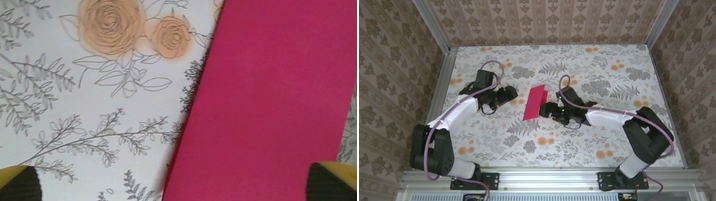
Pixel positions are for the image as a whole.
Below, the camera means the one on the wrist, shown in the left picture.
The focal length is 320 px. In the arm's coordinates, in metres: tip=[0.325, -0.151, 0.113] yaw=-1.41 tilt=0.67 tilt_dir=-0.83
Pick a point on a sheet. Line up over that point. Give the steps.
Sheet: at (279, 101)
Where the gripper would land: (72, 109)
Offset right in the image ~ 0.122 m
Offset up in the image ~ -0.007 m (measured parallel to the ground, though from here the point appears above the landing spot)
Image right, in the arm's axes = (cos(yaw), sin(yaw)) = (cos(-1.41), sin(-1.41)) = (0.160, -0.987)
Image up, in the arm's axes = (-sin(yaw), cos(yaw)) = (0.987, 0.160)
Move = offset right * image right + offset up * image up = 0.122 * (0.160, -0.987) + (-0.007) * (0.987, 0.160) = (0.013, -0.122) m
Goal = tip + move = (0.325, -0.151) + (0.013, -0.122) = (0.338, -0.273) m
Distance to move = sqrt(0.013**2 + (-0.122)**2) = 0.123 m
Already lined up (within 0.02 m)? 0.123 >= 0.02, so no
